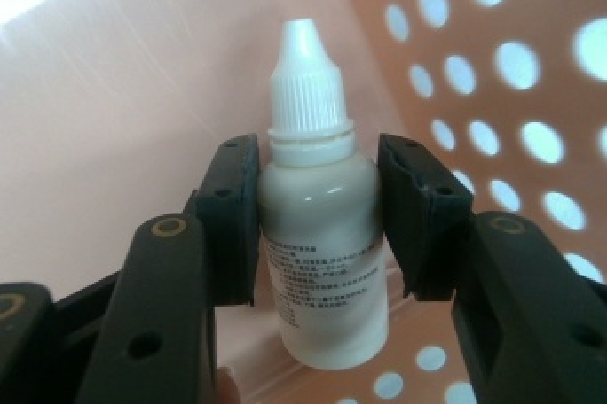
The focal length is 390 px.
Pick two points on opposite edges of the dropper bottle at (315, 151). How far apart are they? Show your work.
Actual size: about 8.8 cm
Edge pixels: (306, 19), (330, 369)
Size in pixels = sqrt((330 - 306)^2 + (369 - 19)^2) = 351 px
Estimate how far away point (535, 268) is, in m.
0.062
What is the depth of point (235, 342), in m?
0.124
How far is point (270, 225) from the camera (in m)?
0.095
